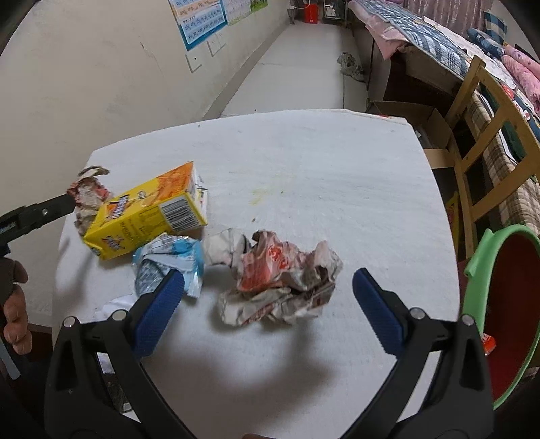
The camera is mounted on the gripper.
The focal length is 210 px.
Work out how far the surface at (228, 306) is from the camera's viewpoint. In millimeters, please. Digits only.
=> 125
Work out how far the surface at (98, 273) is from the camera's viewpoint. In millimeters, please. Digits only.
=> 181
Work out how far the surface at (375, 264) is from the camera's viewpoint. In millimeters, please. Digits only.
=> 156
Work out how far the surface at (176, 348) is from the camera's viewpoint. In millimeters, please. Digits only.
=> 143
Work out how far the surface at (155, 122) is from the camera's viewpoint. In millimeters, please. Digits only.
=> 574
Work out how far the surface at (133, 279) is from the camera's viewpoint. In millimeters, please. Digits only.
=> 175
